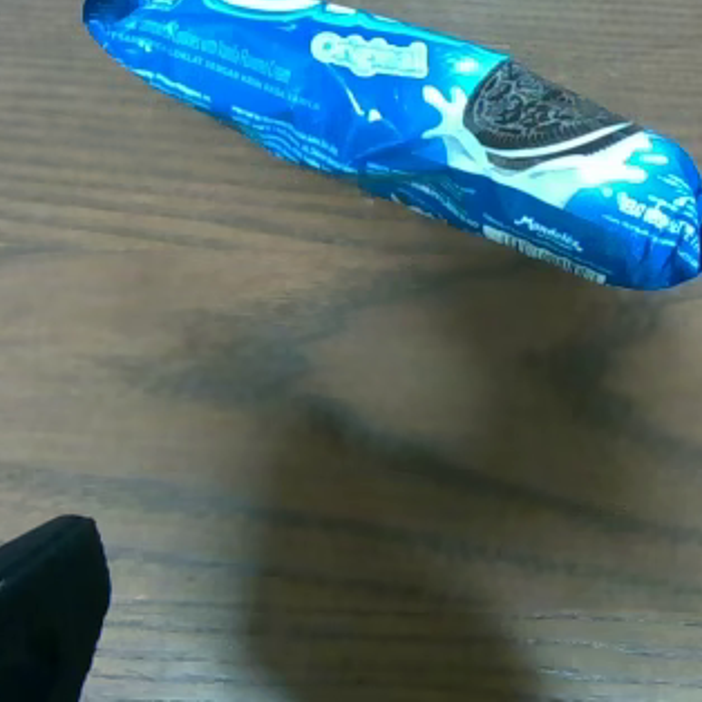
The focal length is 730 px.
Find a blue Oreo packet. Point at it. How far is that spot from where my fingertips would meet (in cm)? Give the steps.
Where the fingertips would meet: pixel (427, 557), depth ≈ 9.5 cm
Blue Oreo packet: pixel (376, 99), depth ≈ 19.4 cm
Forward = object depth − fingertip depth = 19.4 − 9.5 = 9.9 cm
Right of the fingertips ≈ -1.5 cm
Down from the fingertips ≈ -8.7 cm
Straight-line distance = √(forward² + right² + down²) = √(9.9² + (-1.5)² + (-8.7)²) = 13.3 cm
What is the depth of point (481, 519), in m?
0.191
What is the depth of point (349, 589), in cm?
18.5
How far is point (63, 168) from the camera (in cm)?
23.0
